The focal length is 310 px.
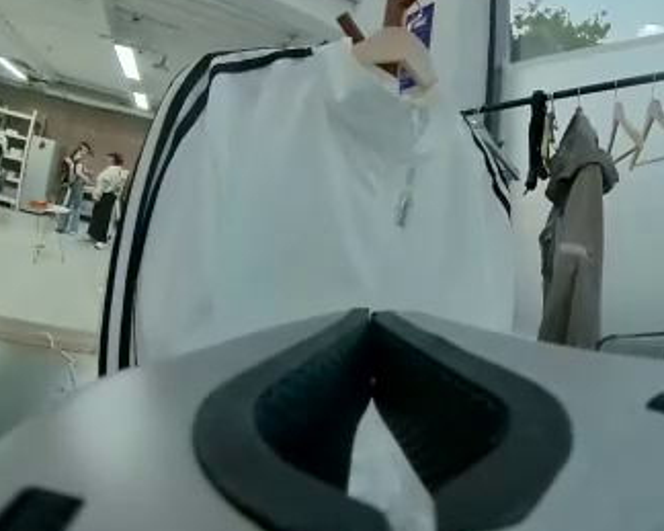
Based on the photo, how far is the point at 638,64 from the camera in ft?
2.208

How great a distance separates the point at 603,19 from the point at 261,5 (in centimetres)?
209.9

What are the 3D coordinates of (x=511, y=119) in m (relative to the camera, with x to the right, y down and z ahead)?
(0.824, -0.625, 1.153)

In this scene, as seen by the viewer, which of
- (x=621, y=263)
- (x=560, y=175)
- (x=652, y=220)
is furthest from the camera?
(x=621, y=263)

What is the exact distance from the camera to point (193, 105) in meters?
0.244

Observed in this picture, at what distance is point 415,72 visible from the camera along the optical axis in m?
0.318

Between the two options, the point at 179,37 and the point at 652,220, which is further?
the point at 179,37

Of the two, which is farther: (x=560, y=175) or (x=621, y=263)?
(x=621, y=263)

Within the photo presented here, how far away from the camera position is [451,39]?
102.5cm

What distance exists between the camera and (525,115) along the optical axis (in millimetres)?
1095

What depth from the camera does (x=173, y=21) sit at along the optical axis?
238.0 cm

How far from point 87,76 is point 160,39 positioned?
2.807 meters

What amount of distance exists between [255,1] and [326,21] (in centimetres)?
54.0

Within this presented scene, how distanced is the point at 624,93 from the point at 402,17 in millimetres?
1119

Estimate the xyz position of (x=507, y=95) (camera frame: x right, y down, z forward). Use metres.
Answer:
(0.855, -0.783, 1.186)

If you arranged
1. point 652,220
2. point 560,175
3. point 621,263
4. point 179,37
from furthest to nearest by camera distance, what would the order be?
point 179,37 → point 621,263 → point 652,220 → point 560,175

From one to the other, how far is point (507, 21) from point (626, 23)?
0.620m

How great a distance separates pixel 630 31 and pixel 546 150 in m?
0.828

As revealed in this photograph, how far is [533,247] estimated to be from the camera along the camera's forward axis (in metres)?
1.170

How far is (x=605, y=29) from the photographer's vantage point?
0.736 metres

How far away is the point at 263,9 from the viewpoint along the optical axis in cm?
167.2

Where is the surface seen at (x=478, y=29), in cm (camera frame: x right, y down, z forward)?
(69.2, -107.8, 106.0)
